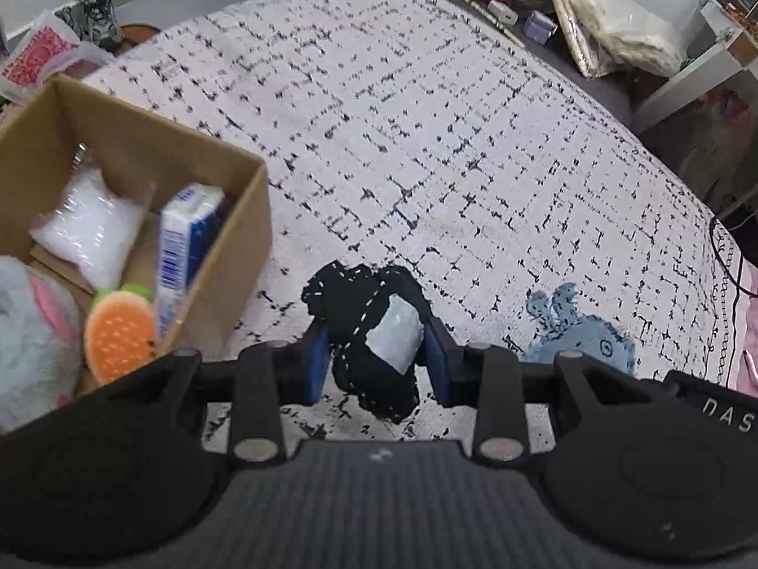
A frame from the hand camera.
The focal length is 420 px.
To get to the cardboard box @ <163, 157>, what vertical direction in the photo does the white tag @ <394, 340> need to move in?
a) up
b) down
a)

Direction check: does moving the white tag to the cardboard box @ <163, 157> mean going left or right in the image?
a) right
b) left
b)

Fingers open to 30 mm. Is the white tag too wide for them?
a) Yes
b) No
b)

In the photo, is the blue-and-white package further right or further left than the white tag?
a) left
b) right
a)

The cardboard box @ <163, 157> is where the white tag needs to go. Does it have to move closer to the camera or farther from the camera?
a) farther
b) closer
a)

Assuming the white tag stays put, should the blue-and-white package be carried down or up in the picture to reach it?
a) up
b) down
b)

